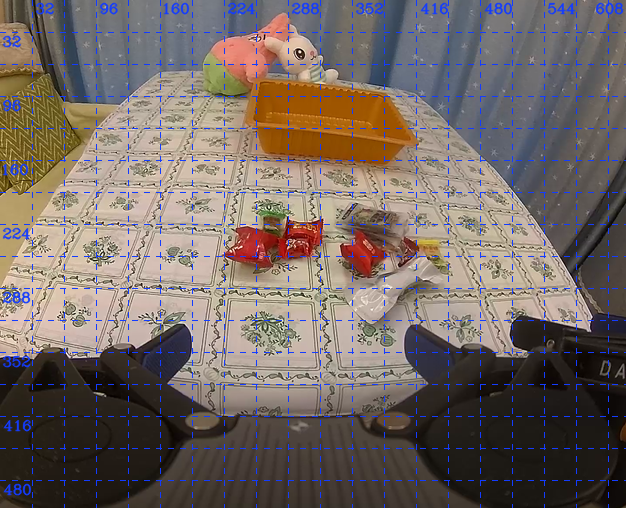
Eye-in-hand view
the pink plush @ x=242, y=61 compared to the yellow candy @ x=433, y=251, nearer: The yellow candy
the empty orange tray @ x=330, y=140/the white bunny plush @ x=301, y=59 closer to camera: The empty orange tray
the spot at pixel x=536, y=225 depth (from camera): 494 mm
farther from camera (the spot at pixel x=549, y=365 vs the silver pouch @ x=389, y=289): The silver pouch @ x=389, y=289
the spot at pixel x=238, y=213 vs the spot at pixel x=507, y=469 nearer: The spot at pixel x=507, y=469
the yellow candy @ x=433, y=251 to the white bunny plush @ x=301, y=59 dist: 531 mm
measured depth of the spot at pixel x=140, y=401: 66 mm
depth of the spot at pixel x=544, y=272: 408 mm
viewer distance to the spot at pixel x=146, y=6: 791 mm
